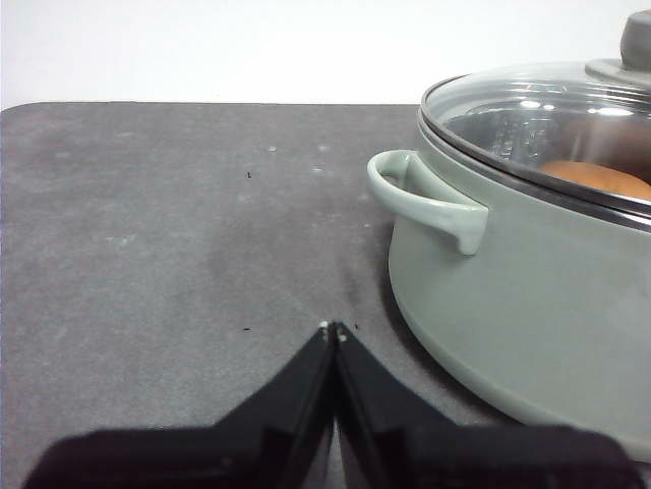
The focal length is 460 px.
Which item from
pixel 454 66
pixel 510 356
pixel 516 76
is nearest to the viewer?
pixel 510 356

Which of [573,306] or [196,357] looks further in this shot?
[196,357]

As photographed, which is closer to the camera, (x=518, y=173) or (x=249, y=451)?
(x=249, y=451)

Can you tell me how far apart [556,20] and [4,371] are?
83.0cm

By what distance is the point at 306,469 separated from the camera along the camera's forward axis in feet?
0.28

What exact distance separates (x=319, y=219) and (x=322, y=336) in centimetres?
31.7

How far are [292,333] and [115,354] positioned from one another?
0.354ft

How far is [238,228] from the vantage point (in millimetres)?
411

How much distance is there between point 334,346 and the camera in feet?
0.37

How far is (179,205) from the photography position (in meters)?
0.44

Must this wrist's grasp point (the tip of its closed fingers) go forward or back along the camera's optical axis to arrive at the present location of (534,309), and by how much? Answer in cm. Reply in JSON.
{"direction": "forward", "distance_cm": 6.8}

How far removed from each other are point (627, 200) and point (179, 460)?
17.4 cm

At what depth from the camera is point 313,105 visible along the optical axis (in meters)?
0.74

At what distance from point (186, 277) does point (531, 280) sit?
246mm

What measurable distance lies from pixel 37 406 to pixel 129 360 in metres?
0.05

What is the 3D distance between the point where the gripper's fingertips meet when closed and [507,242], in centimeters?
10.6

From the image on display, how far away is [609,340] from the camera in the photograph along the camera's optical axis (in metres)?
0.18

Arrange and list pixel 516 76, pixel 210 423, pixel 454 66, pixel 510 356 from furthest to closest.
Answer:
pixel 454 66
pixel 516 76
pixel 210 423
pixel 510 356

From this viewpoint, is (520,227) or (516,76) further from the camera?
(516,76)

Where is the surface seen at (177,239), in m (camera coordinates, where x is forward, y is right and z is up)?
(0.392, -0.132, 0.004)

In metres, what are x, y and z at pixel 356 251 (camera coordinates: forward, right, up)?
(0.389, 0.020, -0.005)

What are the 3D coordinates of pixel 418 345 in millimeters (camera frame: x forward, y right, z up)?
(299, 55, -65)

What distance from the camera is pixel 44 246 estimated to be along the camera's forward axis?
376 millimetres

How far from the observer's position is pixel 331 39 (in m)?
0.70

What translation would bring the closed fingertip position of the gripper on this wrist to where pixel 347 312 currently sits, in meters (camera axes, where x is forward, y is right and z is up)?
(0.191, 0.010, -0.020)

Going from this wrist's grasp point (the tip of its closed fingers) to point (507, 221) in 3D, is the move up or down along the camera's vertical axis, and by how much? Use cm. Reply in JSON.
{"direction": "up", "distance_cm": 3.7}

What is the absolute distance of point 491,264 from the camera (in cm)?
21.0
